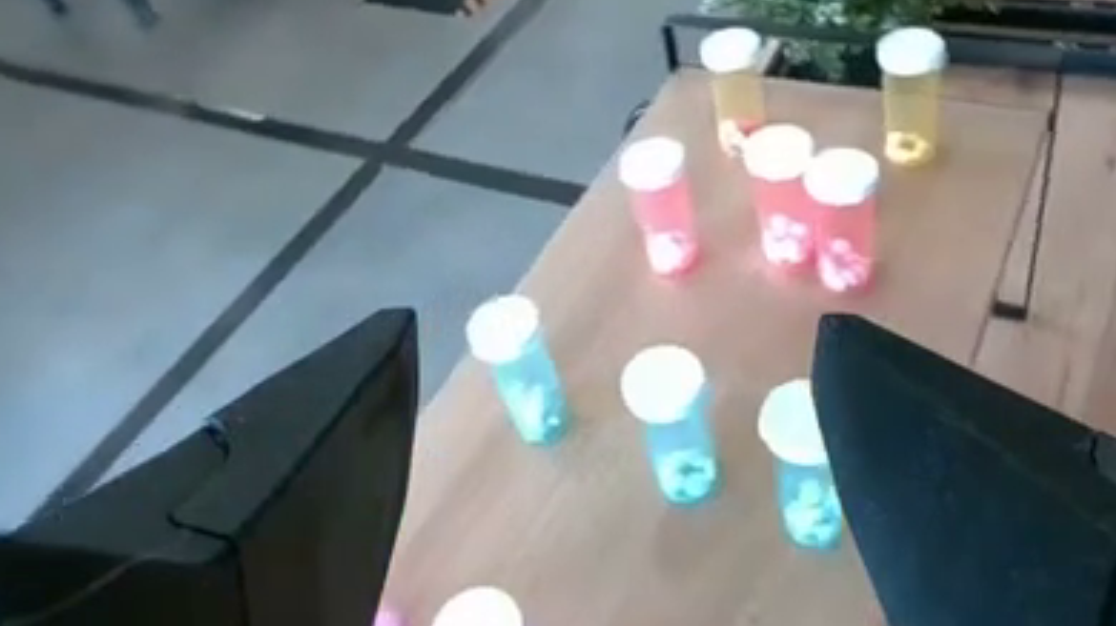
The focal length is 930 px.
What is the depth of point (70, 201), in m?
2.481
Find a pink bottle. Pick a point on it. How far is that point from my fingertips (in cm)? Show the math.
Where the fingertips would meet: pixel (635, 358), depth ≈ 11.0 cm
Pink bottle: pixel (845, 170), depth ≈ 36.1 cm
Ahead = object depth - fingertip depth = 36.1 - 11.0 = 25.1 cm
Right of the fingertips ≈ 10.5 cm
Down from the fingertips ≈ -2.9 cm
Straight-line distance = √(ahead² + right² + down²) = √(25.1² + 10.5² + (-2.9)²) = 27.4 cm
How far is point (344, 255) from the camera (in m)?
2.041
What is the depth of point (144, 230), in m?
2.296
